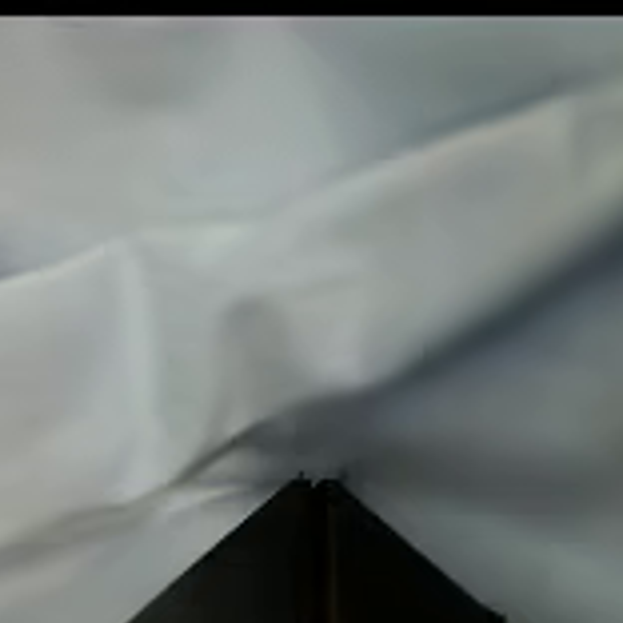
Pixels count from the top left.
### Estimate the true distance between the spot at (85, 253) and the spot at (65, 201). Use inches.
0.4 inches.

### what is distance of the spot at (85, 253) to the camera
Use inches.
6.9 inches.

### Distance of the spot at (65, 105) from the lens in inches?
6.6 inches.

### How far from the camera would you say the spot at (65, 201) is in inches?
6.7 inches.

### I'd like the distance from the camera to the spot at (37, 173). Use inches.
6.6 inches.

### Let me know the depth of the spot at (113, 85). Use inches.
6.9 inches.

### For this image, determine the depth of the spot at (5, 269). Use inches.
6.6 inches.

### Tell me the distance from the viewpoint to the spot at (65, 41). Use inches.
6.6 inches.

